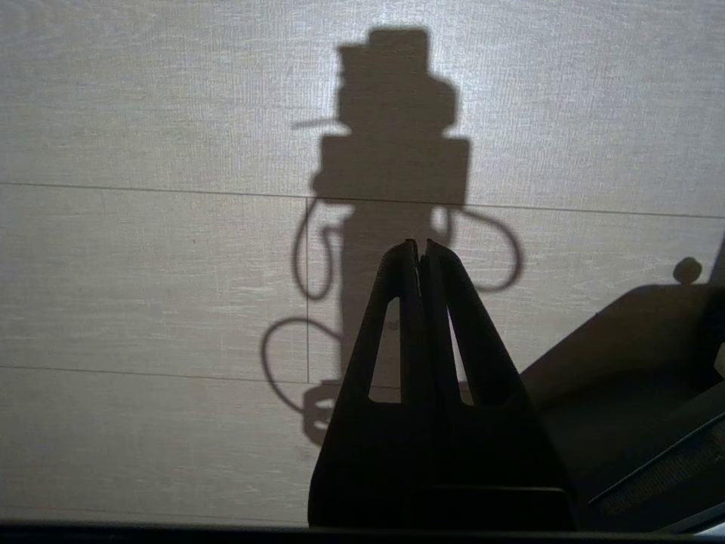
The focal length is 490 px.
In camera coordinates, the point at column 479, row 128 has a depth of 42 cm.
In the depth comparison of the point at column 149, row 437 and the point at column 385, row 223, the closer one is the point at column 385, row 223.
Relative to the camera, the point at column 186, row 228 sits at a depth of 47 cm.
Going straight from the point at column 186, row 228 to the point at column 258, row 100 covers 14 cm.
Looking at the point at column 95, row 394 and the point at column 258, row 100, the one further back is the point at column 95, row 394.
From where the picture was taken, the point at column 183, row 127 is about 43 cm away.
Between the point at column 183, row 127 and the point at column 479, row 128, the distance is 26 cm.
